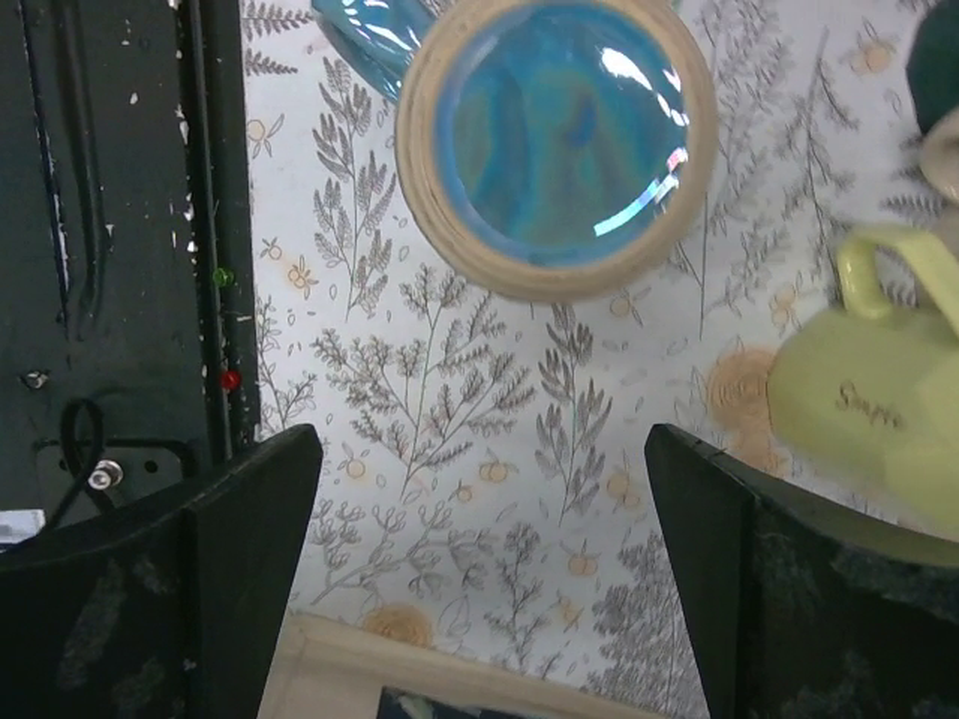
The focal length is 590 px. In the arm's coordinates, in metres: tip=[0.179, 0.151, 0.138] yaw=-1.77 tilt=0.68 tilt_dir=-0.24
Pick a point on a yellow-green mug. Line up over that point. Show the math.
Yellow-green mug: at (863, 385)
Spot straight below the gripper: (471, 354)
Error right in the image: about 0.147 m
Error up in the image: about -0.003 m
Image right, in the arm's axes = (cos(yaw), sin(yaw)) = (cos(-1.77), sin(-1.77)) = (-0.198, -0.980)
Image up, in the arm's axes = (-sin(yaw), cos(yaw)) = (0.980, -0.198)
Move = error right * image right + error up * image up = 0.147 * (-0.198, -0.980) + (-0.003) * (0.980, -0.198) = (-0.032, -0.143) m
New position = tip + move = (0.179, 0.151) + (-0.032, -0.143) = (0.147, 0.008) m
Length of the move = sqrt((-0.032)^2 + (-0.143)^2) = 0.147 m
Lined up before moving (within 0.02 m)? 0.147 >= 0.02, so no
